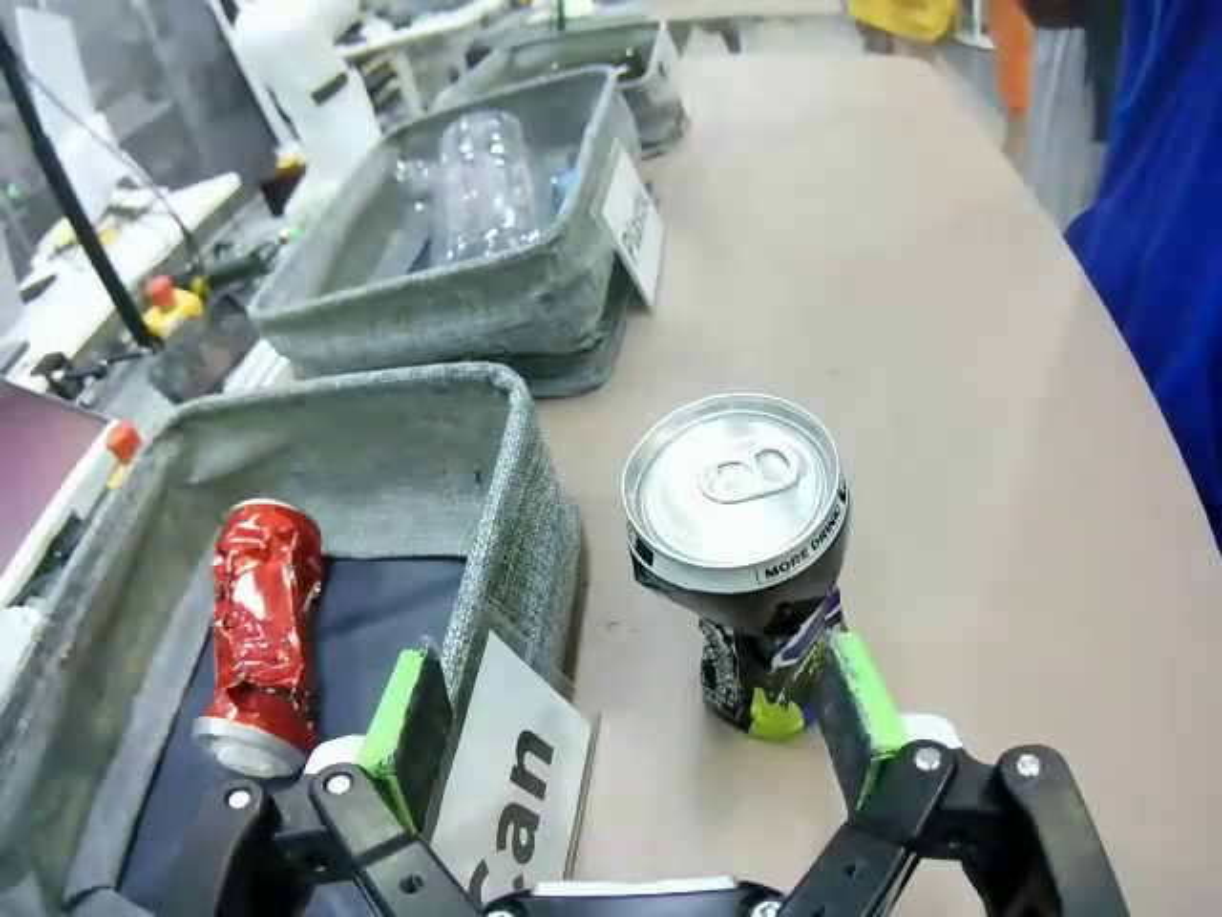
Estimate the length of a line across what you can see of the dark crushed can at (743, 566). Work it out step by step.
Physical size: about 5.1 cm
Endpoints: (634, 566), (841, 566)
Apparent size = 841 - 634 = 207 px
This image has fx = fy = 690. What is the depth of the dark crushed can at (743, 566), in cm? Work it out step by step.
Distance = focal length * physical size / apparent size = 690 * 5.1 / 207 = 17.0 cm
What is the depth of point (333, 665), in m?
0.29
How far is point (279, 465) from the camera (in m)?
0.35
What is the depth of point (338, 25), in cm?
74.0
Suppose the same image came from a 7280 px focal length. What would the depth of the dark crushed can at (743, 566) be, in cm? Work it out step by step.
Distance = focal length * physical size / apparent size = 7280 * 5.1 / 207 = 179.4 cm
